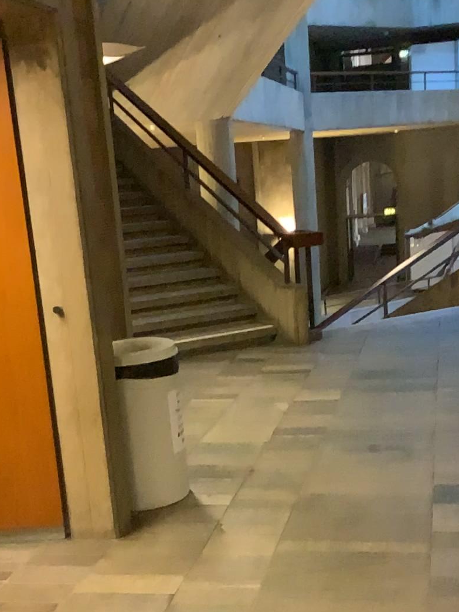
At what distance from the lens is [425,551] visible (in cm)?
347

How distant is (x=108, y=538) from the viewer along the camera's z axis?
3.86 meters

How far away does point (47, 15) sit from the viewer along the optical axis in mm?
3487

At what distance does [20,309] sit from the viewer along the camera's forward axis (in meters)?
3.80

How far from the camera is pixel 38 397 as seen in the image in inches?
152

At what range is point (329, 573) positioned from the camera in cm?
335

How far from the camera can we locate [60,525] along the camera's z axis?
3.92m

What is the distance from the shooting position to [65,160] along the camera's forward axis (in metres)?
3.68

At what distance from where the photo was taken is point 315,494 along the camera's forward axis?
4167 millimetres
